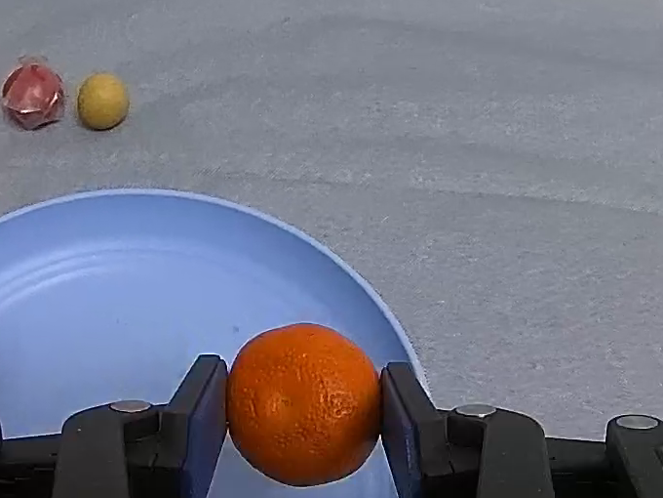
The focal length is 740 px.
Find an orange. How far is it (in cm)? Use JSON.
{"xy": [302, 398], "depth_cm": 13.0}
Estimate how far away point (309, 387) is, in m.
0.13
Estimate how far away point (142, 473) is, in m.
0.10
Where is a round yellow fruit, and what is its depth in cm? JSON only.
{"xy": [102, 95], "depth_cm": 33.5}
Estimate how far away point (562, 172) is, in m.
0.34
